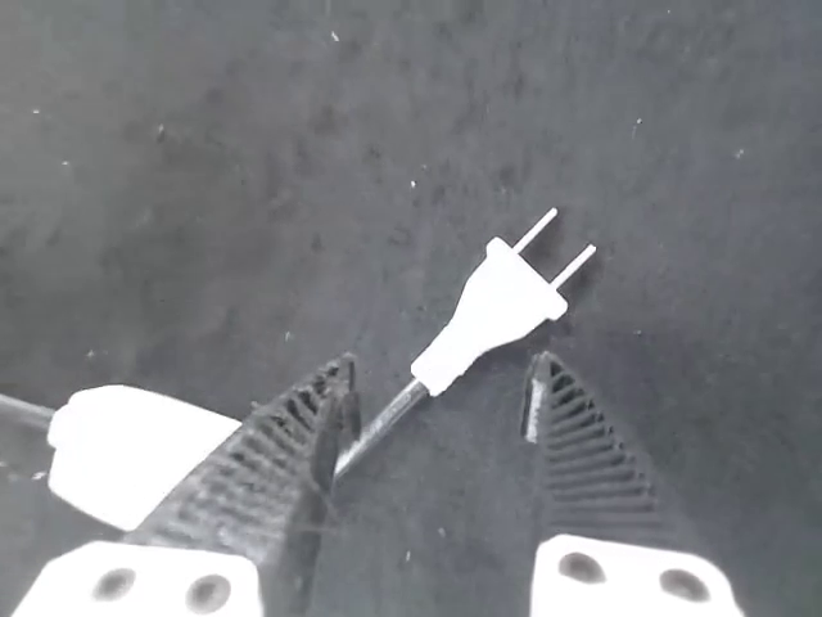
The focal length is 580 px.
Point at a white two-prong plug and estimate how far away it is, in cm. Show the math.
Location: (500, 310)
Edges: (469, 277), (526, 334)
Span in the image = sqrt((526 - 469)**2 + (334 - 277)**2) = 81 px
Actual span ~ 2.1 cm
Distance from the camera = focal length * actual span / span in the image = 580 * 2.1 / 81 = 15.0 cm
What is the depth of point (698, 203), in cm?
14.4
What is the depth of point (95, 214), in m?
0.168
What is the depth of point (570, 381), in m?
0.121
